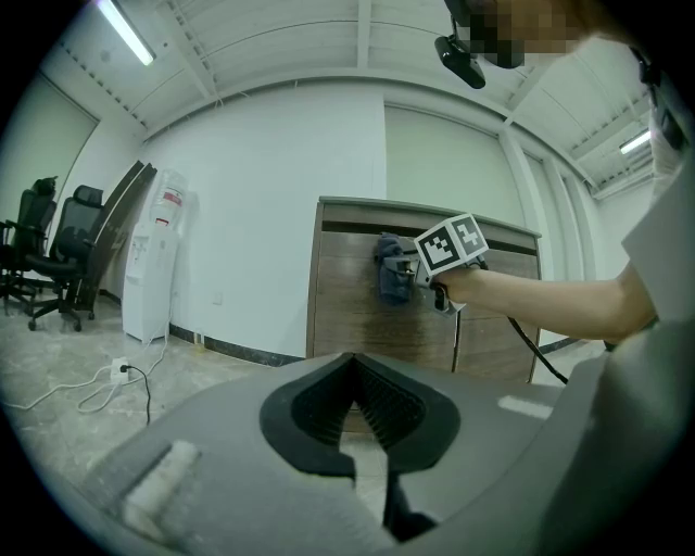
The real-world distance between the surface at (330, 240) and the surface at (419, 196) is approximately 1.04 metres.
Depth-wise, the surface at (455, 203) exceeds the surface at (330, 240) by 0.70 metres.
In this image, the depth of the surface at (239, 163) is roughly 1.00 metres.
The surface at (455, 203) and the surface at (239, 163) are 1.74 metres apart.
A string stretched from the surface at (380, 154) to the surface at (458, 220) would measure 1.13 metres.
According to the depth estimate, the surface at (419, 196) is 1.09 metres from the camera.
